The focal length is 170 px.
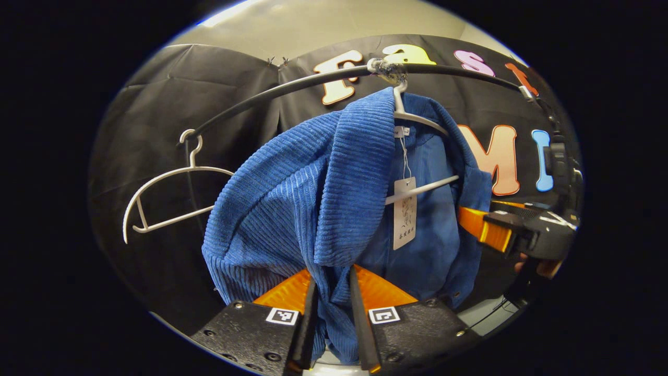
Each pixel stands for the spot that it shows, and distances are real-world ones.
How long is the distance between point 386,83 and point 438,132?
0.534 metres

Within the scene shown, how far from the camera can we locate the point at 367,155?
0.101 m

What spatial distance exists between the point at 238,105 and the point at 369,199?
229 mm

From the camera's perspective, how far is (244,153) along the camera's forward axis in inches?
23.07

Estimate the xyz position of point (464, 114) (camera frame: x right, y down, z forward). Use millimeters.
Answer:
(457, -307, 387)

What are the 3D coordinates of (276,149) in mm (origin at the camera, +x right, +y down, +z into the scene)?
(-39, -33, 106)

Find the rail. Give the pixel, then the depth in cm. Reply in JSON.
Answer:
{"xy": [292, 86], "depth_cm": 16.2}

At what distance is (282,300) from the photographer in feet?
0.248

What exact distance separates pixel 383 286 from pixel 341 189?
3.11 inches

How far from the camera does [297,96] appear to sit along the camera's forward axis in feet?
2.259

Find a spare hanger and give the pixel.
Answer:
[172,196]

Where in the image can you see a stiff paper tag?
(404, 211)

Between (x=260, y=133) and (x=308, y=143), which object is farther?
(x=260, y=133)

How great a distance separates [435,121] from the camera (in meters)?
0.152

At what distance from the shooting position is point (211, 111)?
1.357 feet

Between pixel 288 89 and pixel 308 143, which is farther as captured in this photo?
pixel 288 89

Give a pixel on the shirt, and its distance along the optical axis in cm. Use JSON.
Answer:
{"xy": [313, 198], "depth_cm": 10.4}

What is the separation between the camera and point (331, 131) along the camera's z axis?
0.363ft

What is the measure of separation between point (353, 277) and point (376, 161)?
0.305 ft

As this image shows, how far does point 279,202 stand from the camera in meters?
0.106

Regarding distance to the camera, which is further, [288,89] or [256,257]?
[288,89]
